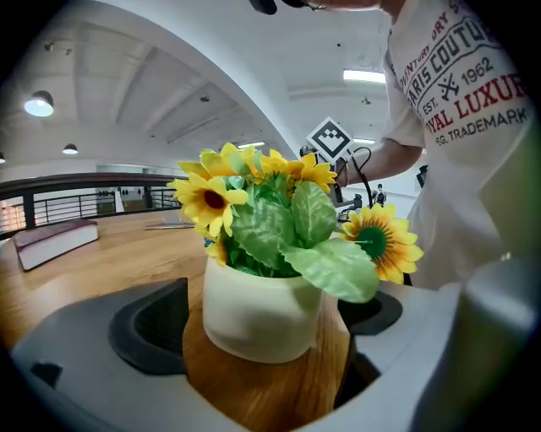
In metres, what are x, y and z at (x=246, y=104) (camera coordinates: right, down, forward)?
(-0.288, -1.530, 1.380)

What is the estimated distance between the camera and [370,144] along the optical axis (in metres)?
3.330

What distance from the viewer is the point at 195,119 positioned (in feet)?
10.546

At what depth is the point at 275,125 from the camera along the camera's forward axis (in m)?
1.995

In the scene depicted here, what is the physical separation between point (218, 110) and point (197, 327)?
4532mm

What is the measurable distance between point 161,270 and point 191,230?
225 mm

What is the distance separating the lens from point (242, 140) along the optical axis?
15.716 ft

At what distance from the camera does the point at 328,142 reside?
0.186 m

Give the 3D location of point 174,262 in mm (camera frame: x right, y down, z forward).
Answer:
(-160, 79, 184)

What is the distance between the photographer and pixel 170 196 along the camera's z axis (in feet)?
12.915

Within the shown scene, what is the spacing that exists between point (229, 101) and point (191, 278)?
4102 mm

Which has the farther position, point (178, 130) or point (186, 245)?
point (178, 130)

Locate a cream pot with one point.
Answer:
(254, 310)

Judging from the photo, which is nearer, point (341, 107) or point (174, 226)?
point (174, 226)

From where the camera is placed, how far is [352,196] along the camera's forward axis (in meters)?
4.615

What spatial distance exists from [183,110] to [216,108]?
1.065m

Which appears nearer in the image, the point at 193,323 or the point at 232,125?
the point at 193,323

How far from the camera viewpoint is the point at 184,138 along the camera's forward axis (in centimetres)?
428.8
